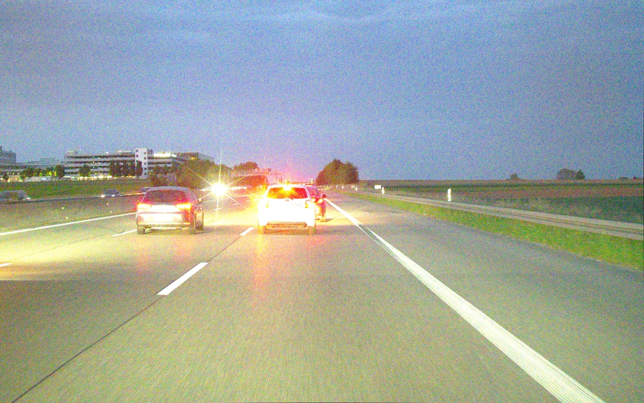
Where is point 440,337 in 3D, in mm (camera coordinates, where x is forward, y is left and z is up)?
(11437, -1202, -1376)

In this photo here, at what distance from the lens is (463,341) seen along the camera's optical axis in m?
11.1

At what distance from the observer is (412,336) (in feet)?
37.4

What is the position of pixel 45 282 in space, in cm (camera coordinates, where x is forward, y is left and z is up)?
(1749, 418, -129)

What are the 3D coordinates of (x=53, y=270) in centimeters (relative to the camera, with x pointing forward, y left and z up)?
(1982, 459, -125)

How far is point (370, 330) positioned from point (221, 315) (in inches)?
80.3

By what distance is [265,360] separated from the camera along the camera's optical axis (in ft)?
32.3

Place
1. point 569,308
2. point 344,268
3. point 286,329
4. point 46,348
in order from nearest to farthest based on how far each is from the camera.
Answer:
point 46,348, point 286,329, point 569,308, point 344,268

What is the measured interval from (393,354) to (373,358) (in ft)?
0.84

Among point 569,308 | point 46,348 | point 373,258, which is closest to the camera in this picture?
point 46,348

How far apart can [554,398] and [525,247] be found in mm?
19678

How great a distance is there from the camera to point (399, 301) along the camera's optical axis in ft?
48.7

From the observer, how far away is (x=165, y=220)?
105ft

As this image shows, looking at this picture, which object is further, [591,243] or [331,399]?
[591,243]

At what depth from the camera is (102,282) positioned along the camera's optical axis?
690 inches

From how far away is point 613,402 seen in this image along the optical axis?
7961mm

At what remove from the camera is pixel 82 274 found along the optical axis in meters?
19.0

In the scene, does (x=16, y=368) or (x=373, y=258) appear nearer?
(x=16, y=368)

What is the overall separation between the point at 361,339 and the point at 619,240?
1293cm

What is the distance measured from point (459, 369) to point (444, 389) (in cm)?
97

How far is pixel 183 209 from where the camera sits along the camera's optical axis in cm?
3215

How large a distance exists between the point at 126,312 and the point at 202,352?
3363 mm

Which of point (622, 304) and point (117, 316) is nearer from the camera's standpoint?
point (117, 316)
